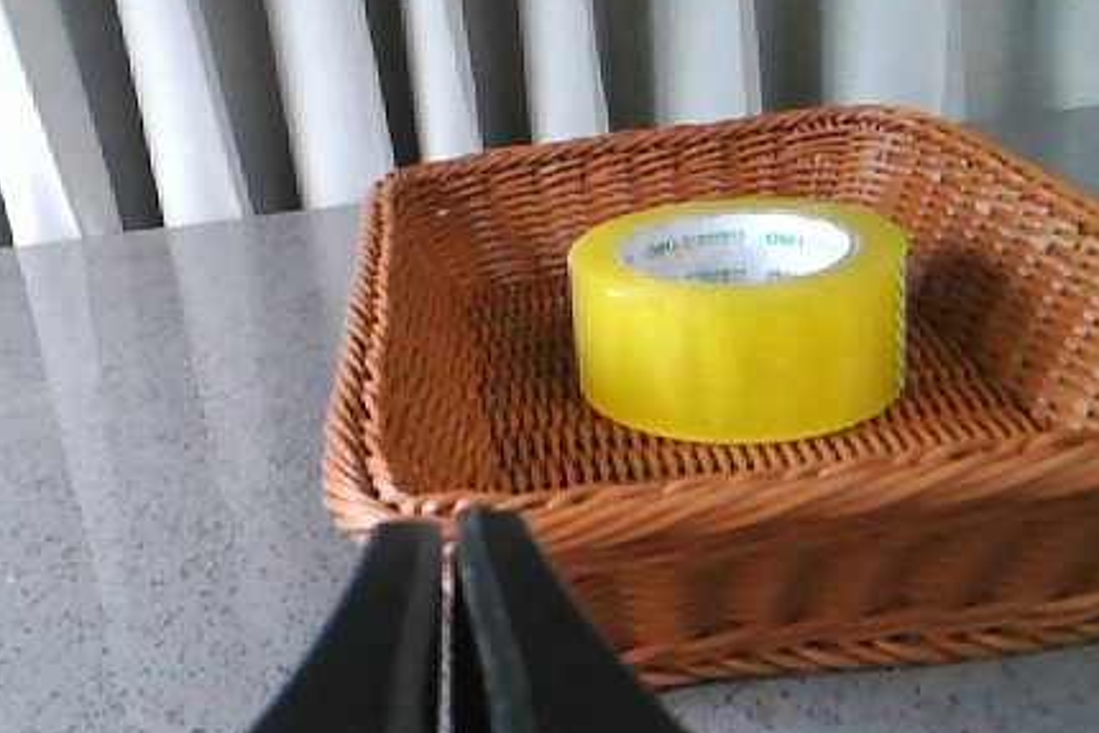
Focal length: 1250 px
- If you cut the photo in half but wanted to keep the tape, which half would you throw away, right or left?
- Left
- From which side should air be blown at the tape to move it away from the photo's middle, left or right?
- Left
